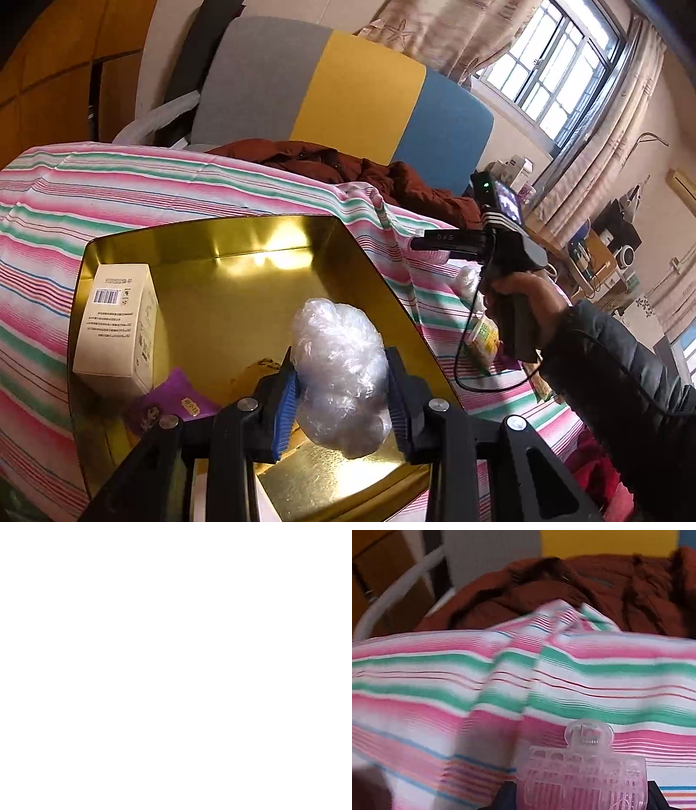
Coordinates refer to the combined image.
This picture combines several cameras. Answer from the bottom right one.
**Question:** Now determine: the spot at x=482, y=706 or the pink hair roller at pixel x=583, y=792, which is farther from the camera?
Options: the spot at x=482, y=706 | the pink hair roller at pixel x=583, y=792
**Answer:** the spot at x=482, y=706

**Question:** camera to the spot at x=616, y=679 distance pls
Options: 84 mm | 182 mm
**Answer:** 182 mm

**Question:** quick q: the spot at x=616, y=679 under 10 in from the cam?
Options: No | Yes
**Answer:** Yes

